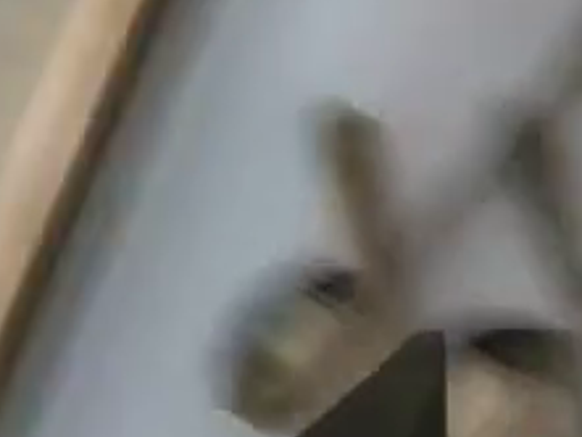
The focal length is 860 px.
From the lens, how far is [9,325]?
27.0 centimetres

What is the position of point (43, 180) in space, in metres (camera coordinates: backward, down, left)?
(-0.274, -0.011, 0.071)

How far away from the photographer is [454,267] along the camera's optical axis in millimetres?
232

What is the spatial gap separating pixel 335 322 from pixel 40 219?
99 millimetres

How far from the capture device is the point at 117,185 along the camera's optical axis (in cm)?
25.9

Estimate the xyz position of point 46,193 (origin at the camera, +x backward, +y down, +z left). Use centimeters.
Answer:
(-27.3, -0.7, 7.0)

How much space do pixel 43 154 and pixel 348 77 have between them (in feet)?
0.310

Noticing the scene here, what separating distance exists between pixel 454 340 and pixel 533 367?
0.024 m

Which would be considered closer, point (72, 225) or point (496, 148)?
point (496, 148)

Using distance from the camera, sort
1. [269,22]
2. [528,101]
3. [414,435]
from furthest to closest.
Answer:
[269,22]
[528,101]
[414,435]

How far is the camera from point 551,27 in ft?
0.763

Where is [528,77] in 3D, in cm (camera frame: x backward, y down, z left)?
(-23.3, -4.0, -6.6)

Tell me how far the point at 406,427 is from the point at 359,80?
188mm

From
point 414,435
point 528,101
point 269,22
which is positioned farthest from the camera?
point 269,22

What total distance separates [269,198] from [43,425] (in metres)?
0.089

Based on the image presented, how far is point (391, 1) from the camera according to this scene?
10.02 inches

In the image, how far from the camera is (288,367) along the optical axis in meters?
0.226

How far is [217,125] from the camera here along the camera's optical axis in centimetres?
25.8

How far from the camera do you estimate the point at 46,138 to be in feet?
0.907

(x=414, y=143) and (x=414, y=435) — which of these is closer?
(x=414, y=435)

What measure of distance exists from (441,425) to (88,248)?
0.187 m

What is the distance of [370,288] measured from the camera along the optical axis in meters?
0.235

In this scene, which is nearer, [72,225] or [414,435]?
[414,435]
